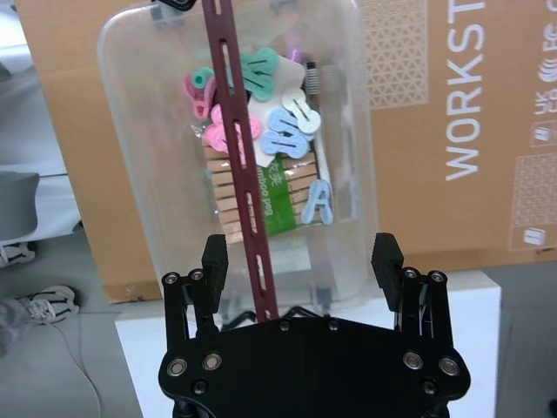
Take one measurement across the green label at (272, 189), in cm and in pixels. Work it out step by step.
Actual size ≈ 8.2 cm
Edge pixels: (268, 166), (282, 232)
Apparent size = sqrt((282 - 268)^2 + (232 - 166)^2) = 67 px
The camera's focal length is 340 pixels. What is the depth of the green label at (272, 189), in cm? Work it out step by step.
Depth = focal length * actual size / apparent size = 340 * 8.2 / 67 = 41.6 cm
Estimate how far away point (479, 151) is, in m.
0.403
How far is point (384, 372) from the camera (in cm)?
10.7
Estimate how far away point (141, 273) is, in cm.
47.5
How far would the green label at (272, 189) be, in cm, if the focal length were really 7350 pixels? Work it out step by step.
Depth = focal length * actual size / apparent size = 7350 * 8.2 / 67 = 899.6 cm
